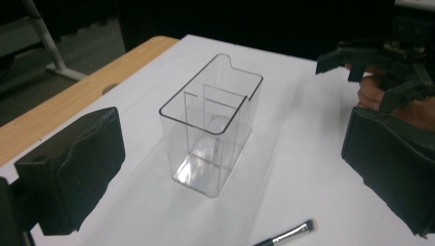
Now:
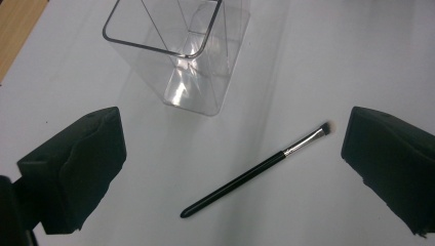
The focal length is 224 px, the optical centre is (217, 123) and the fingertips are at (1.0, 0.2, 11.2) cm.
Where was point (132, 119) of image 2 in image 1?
[141, 189]
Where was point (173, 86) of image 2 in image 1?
[185, 167]
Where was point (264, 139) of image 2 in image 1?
[255, 226]
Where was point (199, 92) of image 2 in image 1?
[205, 176]
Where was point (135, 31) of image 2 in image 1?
[175, 114]
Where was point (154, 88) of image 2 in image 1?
[171, 163]
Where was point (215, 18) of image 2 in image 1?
[233, 118]
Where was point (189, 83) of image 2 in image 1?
[198, 168]
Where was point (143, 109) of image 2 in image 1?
[151, 183]
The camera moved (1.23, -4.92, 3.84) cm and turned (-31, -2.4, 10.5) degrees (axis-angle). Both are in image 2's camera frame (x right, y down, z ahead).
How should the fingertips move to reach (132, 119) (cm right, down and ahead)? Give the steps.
Same point in image 1: (141, 189)
Lens distortion: small
Without the rotation = (141, 189) rotated by (31, 2.4, -10.5) degrees = (155, 77)
Disparity in y = 77 − 119 = -42 px
Pixels from centre = 77 − 123 = -46 px
Depth = (focal length × move down − pixels from centre × move ahead) / disparity = (224 × (-4.92) − (-46) × 3.84) / (-42) = (-1102.08 − (-176.64)) / (-42) = -925.44 / (-42) = 22.0 cm
Right of the camera = (x − centre x) × depth / focal length = (132 − 217) × 22.0 / 224 = -8.3 cm
Down from the camera = (y − centre y) × depth / focal length = (119 − 123) × 22.0 / 224 = -0.4 cm
Offset = (right, down, depth) − fingertips = (-8.3, -0.4, 22.0) − (1.0, 0.2, 11.2) = (-9.3, -0.6, 10.8) cm
Between the fingers? no
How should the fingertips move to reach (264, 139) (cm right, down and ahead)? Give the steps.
Same point in image 1: (255, 226)
Lens distortion: small
Without the rotation = (255, 226) rotated by (31, 2.4, -10.5) degrees = (268, 90)
Disparity in y = 90 − 139 = -49 px
Pixels from centre = 90 − 123 = -33 px
Depth = (focal length × move down − pixels from centre × move ahead) / disparity = (224 × (-4.92) − (-33) × 3.84) / (-49) = (-1102.08 − (-126.72)) / (-49) = -975.36 / (-49) = 19.9 cm
Right of the camera = (x − centre x) × depth / focal length = (264 − 217) × 19.9 / 224 = 4.2 cm
Down from the camera = (y − centre y) × depth / focal length = (139 − 123) × 19.9 / 224 = 1.4 cm
Offset = (right, down, depth) − fingertips = (4.2, 1.4, 19.9) − (1.0, 0.2, 11.2) = (3.2, 1.2, 8.7) cm
Between the fingers? no
